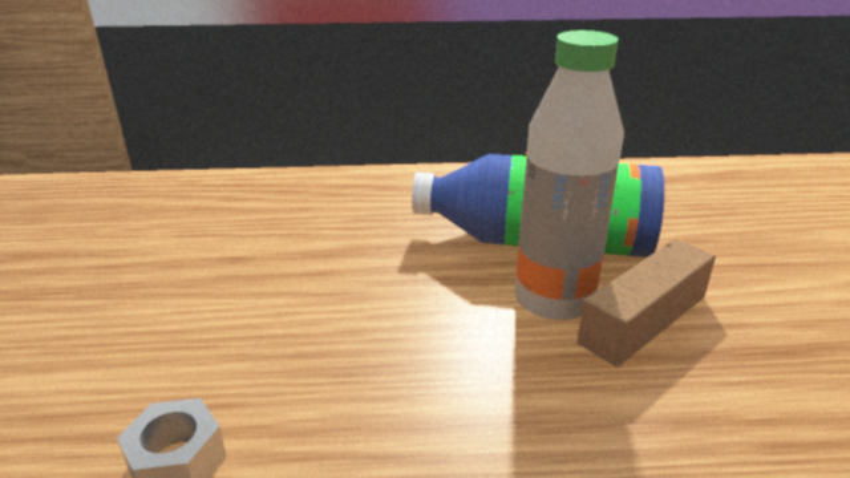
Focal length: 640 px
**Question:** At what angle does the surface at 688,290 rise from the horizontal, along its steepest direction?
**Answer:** 90 deg

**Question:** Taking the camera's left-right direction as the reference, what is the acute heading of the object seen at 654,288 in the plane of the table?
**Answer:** 42 deg

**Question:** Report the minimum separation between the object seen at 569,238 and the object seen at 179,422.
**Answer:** 7.6 in

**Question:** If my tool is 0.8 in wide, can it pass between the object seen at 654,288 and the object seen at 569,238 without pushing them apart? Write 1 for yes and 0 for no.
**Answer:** 0

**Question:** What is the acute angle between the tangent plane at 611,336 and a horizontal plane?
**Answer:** 90 deg

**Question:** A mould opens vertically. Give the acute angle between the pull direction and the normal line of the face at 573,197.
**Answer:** 90 deg

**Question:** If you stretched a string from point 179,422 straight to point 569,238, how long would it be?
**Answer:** 8.7 in

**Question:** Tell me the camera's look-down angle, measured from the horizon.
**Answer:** 31 deg

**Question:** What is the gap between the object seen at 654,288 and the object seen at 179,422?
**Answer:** 7.8 in

